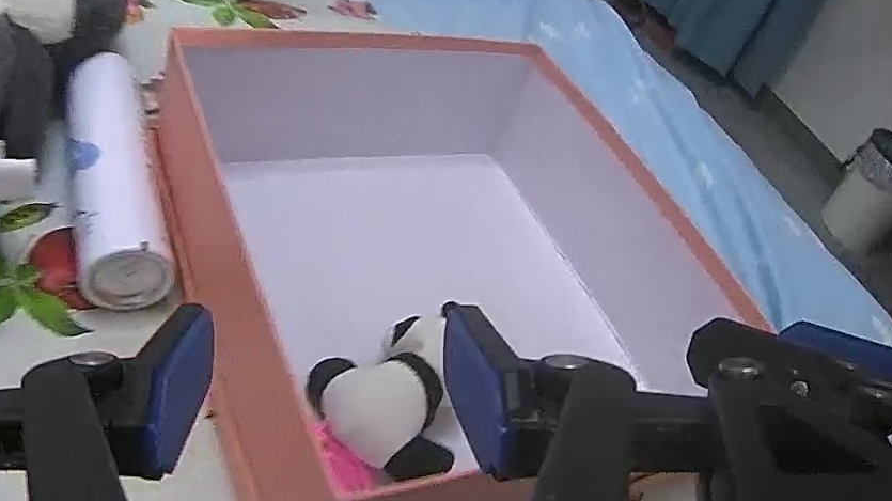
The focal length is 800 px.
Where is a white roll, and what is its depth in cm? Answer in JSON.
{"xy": [114, 184], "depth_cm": 48.6}
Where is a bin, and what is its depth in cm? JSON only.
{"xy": [878, 189], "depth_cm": 174.1}
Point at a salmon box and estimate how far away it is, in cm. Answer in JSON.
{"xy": [355, 45], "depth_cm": 58.3}
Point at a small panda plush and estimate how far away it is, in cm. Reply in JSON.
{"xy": [387, 397], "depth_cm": 41.5}
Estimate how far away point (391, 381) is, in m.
0.420
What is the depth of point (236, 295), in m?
0.390
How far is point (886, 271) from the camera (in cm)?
177.3
